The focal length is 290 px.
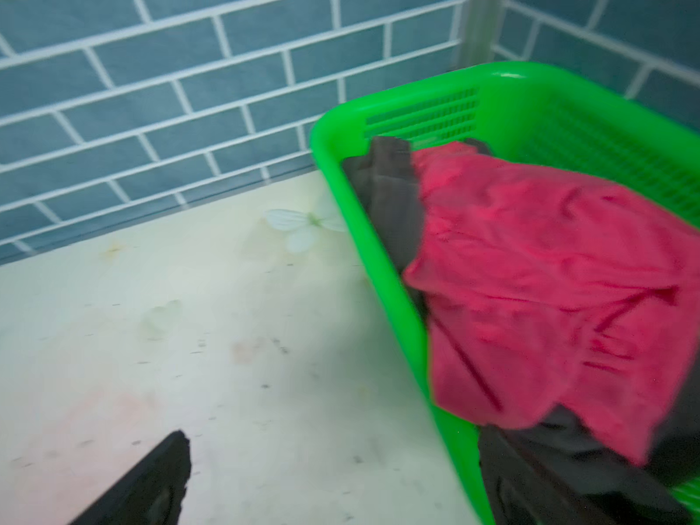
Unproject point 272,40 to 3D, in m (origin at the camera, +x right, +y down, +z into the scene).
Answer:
(-0.087, -0.229, 0.327)

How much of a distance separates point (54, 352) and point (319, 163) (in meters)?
0.31

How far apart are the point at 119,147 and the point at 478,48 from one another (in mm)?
475

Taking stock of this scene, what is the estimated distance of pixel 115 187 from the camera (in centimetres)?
37.9

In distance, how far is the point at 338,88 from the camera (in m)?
0.39

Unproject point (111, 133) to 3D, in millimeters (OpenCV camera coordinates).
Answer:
(-288, -145, 338)

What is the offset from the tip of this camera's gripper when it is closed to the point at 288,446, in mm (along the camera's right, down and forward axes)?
(-39, 77, 124)

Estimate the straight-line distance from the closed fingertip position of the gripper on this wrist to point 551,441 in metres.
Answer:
0.12

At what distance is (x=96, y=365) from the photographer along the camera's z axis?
259 mm

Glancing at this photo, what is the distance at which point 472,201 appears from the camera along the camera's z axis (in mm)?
238

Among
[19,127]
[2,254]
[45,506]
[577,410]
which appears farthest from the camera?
[2,254]

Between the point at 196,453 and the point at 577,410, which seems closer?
the point at 577,410

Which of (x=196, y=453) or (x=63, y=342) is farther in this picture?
(x=63, y=342)

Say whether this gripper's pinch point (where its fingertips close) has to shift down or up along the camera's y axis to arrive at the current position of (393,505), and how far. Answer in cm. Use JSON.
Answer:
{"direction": "down", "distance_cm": 9.9}

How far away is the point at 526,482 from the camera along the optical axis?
0.07m

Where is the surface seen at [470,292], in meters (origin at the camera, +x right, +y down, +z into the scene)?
(0.071, 0.017, 0.181)

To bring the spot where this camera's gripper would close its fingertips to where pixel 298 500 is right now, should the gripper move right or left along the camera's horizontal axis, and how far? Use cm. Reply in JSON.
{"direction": "left", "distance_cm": 2.8}

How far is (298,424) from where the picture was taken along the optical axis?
0.22 m

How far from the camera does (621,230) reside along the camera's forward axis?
197 millimetres

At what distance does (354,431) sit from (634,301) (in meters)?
0.20

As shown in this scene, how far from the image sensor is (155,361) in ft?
0.85

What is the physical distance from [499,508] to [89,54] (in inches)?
17.64

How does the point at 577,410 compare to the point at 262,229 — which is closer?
the point at 577,410

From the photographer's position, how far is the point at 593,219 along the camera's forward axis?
0.20 metres

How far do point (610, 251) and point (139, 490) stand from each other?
253mm

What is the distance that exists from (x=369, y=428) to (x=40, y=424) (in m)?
0.28

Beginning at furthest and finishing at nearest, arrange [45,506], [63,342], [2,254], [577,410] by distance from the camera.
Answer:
[2,254]
[63,342]
[45,506]
[577,410]
